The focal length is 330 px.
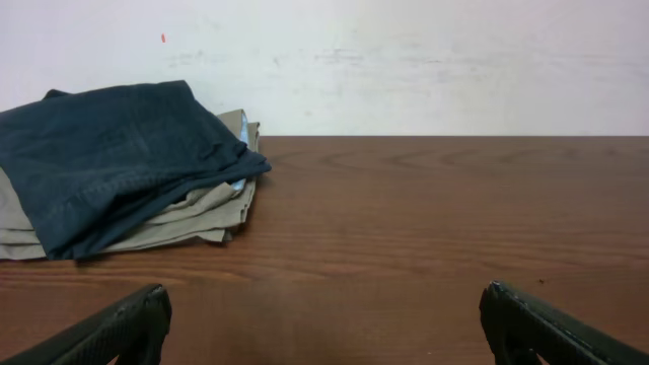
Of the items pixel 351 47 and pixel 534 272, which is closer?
pixel 534 272

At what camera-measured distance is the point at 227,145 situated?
45.0 cm

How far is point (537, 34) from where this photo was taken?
0.558 metres

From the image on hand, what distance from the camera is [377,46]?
0.545 meters

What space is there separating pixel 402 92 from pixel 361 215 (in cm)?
28.2

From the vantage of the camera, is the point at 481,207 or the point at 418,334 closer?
the point at 418,334

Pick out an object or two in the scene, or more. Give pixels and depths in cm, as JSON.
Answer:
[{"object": "pale wall", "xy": [407, 61], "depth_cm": 56.2}, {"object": "navy garment", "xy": [112, 157], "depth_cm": 39.3}]

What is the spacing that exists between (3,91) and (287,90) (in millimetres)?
458

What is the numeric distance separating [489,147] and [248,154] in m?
0.436

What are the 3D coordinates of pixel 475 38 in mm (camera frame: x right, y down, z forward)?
(250, -246, 552)

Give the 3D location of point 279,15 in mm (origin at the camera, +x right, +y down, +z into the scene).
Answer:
(-75, -262, 512)

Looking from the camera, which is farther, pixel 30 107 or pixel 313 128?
pixel 313 128

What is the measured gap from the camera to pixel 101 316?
71mm

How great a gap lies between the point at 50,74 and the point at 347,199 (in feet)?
1.698

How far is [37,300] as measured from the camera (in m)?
0.288

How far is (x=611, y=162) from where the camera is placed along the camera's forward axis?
0.569m

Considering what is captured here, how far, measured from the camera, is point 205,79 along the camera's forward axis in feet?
1.798

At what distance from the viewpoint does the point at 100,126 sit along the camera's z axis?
42.4 centimetres
